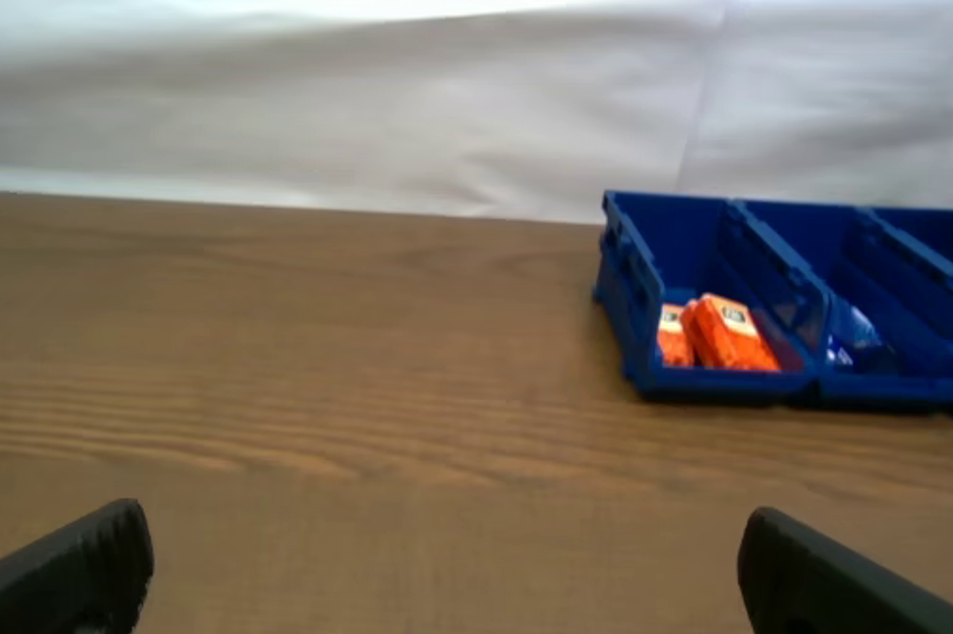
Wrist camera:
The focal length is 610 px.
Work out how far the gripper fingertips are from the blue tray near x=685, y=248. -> 43.6cm
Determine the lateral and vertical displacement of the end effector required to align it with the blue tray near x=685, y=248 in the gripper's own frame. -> right by 17.2cm, then down by 8.9cm
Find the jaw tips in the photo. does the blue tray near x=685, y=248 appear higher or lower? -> higher
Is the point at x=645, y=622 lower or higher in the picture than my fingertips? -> lower
